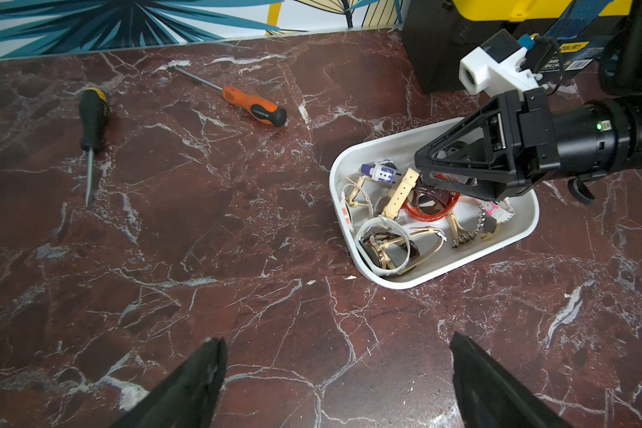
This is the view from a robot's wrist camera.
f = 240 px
From the wrist camera view, how far is the translucent red-orange watch at column 440, row 212 from the fingertips?
Answer:
273 mm.
From the wrist camera view, how far is the orange screwdriver at column 254, row 107 from the fingertips?
Answer:
333 mm.
From the wrist camera view, how far is the storage box at column 339, row 173 from the fingertips?
Answer:
217 mm.
